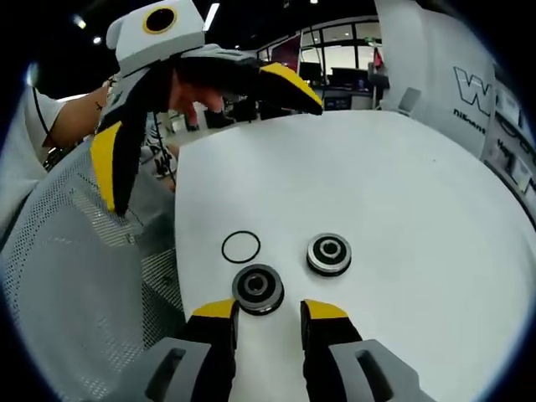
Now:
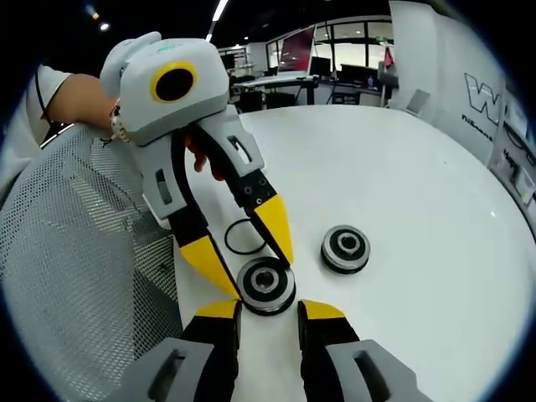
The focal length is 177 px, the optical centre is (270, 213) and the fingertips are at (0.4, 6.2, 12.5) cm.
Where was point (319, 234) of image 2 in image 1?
[305, 241]
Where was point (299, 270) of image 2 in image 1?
[287, 275]
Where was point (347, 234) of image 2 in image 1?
[329, 240]
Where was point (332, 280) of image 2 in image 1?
[318, 283]
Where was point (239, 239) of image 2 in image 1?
[234, 249]
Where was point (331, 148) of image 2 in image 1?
[319, 157]
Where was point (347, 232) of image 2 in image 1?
[329, 239]
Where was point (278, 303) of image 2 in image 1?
[269, 304]
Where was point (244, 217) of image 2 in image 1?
[238, 229]
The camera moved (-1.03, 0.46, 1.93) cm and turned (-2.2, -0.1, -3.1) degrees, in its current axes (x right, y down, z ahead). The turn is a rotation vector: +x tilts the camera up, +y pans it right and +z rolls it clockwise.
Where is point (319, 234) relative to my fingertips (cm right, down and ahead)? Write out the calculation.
Match in image 1: (305, 241)
Lens distortion: small
Corrected for the turn = (305, 241) rotated by (2.2, 0.1, 3.1) degrees = (304, 236)
Shift in x = 304 - 319 = -15 px
Pixels from centre = 304 - 270 = 34 px
Depth = (focal length × move right - pixels from centre × move ahead) / shift = (177 × (-1.03) - 34 × 1.93) / (-15) = (-182.31 - 65.62) / (-15) = -247.93 / (-15) = 16.5 cm
Right of the camera = (x - centre x) × depth / focal length = (319 - 270) × 16.5 / 177 = 4.6 cm
Down from the camera = (y - centre y) × depth / focal length = (234 - 213) × 16.5 / 177 = 2.0 cm
From the fingertips = (right, down, depth) - fingertips = (4.6, 2.0, 16.5) - (0.4, 6.2, 12.5) = (4.2, -4.2, 4.0) cm
Would closing now pinch that exact spot? no
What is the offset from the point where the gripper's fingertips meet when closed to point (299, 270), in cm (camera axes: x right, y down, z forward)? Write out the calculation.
Match in image 1: (287, 275)
Lens distortion: small
Corrected for the turn = (287, 275) rotated by (2.2, 0.1, 3.1) degrees = (284, 268)
Shift in x = 284 - 299 = -15 px
Pixels from centre = 284 - 270 = 14 px
Depth = (focal length × move right - pixels from centre × move ahead) / shift = (177 × (-1.03) - 14 × 1.93) / (-15) = (-182.31 - 27.02) / (-15) = -209.33 / (-15) = 14.0 cm
Right of the camera ≈ 2.4 cm
Down from the camera ≈ 4.7 cm
From the fingertips = (right, down, depth) - fingertips = (2.4, 4.7, 14.0) - (0.4, 6.2, 12.5) = (2.0, -1.5, 1.5) cm
Would closing now pinch that exact spot? maybe
